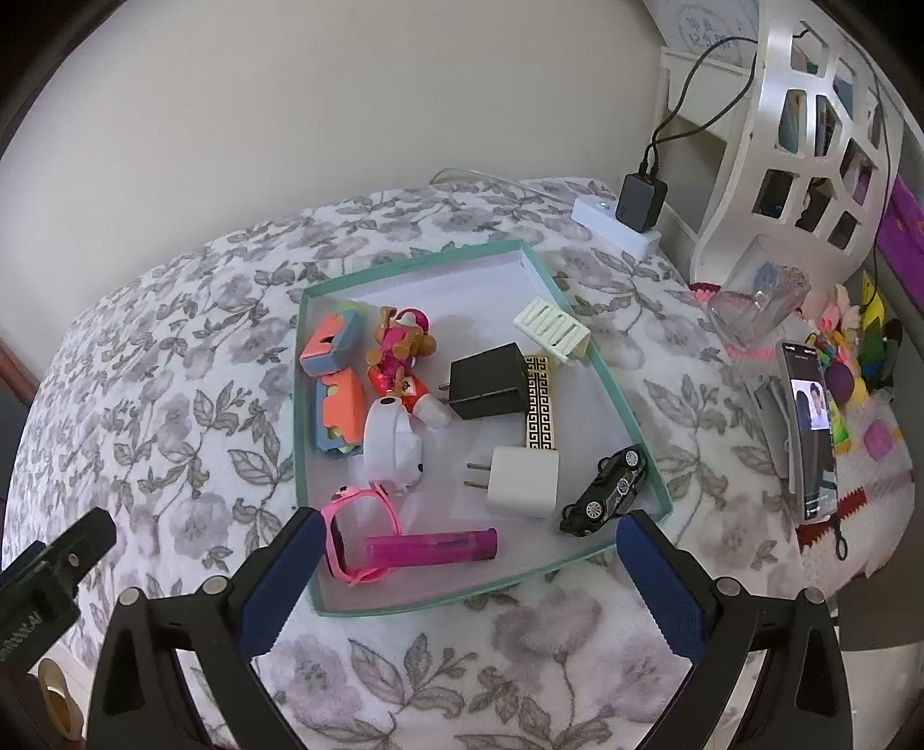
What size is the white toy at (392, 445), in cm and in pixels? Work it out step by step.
Physical span ~ 5.7 cm
Endpoints: (390, 487), (395, 397)
Apparent span = sqrt((395 - 390)**2 + (487 - 397)**2) = 90 px
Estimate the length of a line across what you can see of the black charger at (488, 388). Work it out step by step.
Physical span ~ 4.5 cm
Endpoints: (484, 351), (491, 416)
Apparent span = sqrt((491 - 484)**2 + (416 - 351)**2) = 65 px
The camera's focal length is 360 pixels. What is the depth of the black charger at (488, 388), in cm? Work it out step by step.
Depth = focal length * physical span / apparent span = 360 * 4.5 / 65 = 24.9 cm
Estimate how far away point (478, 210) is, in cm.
41.7
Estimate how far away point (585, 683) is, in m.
0.16
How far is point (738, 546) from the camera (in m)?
0.20
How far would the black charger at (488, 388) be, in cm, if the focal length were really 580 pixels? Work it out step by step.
Depth = focal length * physical span / apparent span = 580 * 4.5 / 65 = 40.2 cm
